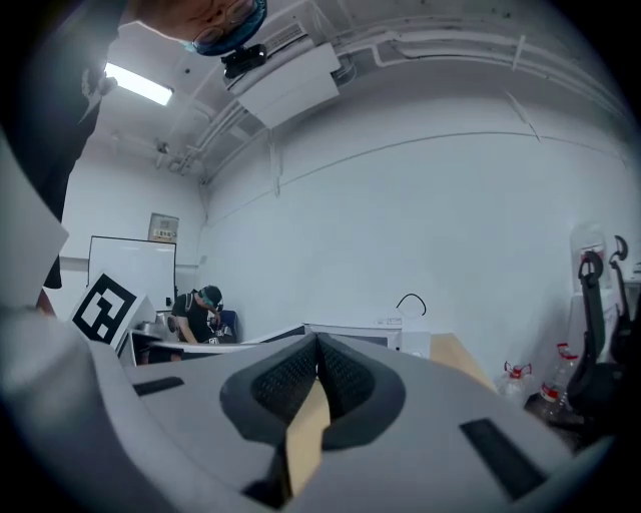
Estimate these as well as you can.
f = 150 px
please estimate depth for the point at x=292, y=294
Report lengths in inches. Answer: 47.2 in
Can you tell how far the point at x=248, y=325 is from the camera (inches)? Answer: 56.4 in
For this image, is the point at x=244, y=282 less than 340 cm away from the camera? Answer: Yes
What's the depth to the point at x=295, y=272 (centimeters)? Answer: 120.1 cm
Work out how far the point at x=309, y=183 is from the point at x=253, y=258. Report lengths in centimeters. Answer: 89.6 cm
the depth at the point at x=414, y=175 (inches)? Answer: 33.2 in
